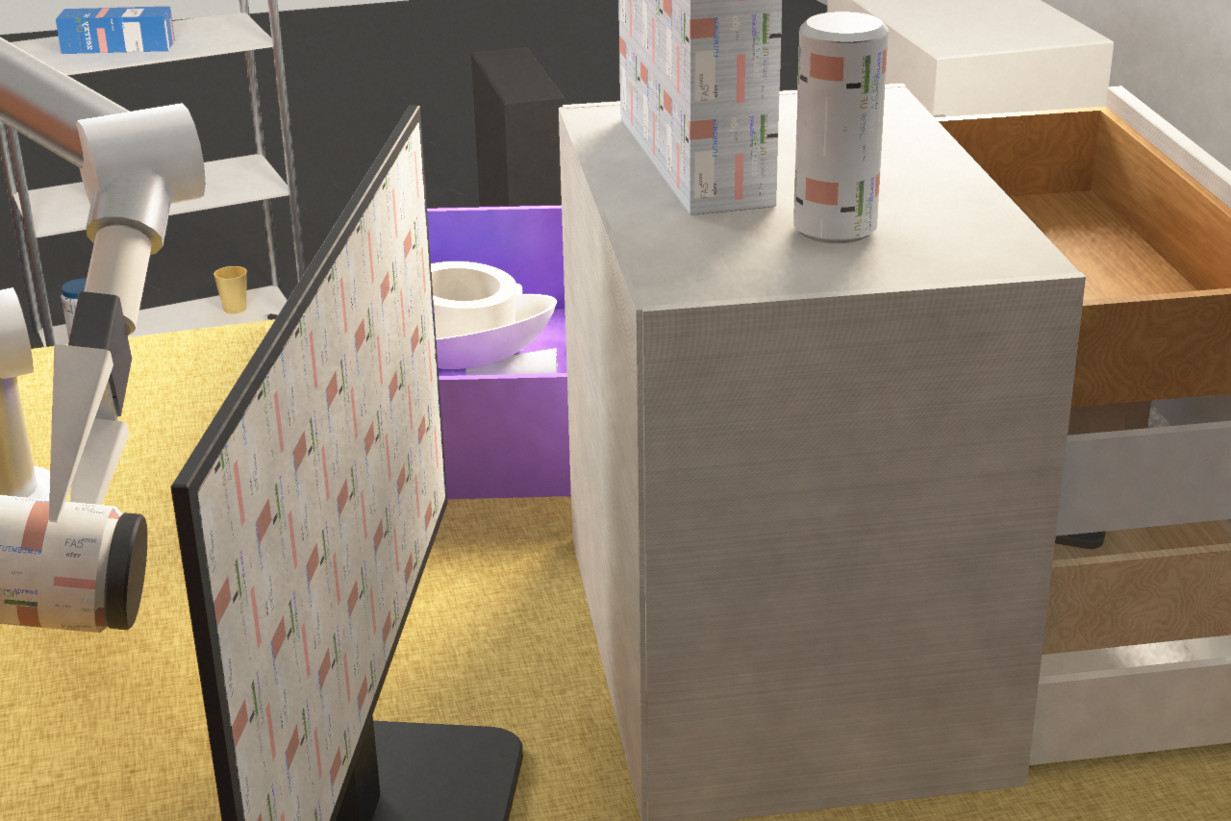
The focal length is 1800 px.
Question: Distance from pixel <1143, 324> to the jar seen at <70, 565>? Reply in plain English.
Answer: They're about 27.9 inches apart.

Question: What's the distance from my viewpoint to the jar seen at <70, 565>? Reply in plain English.
Answer: It's roughly 47.0 inches from the lens.

Question: Out of pixel <657, 280> and pixel <1037, 755>, which one is the farther away? Reply in plain English.
Answer: Pixel <1037, 755> is the more distant one.

Question: How much farther off is pixel <498, 450> than pixel <832, 645>? Reply in plain English.
Answer: Looks like 16.4 inches.

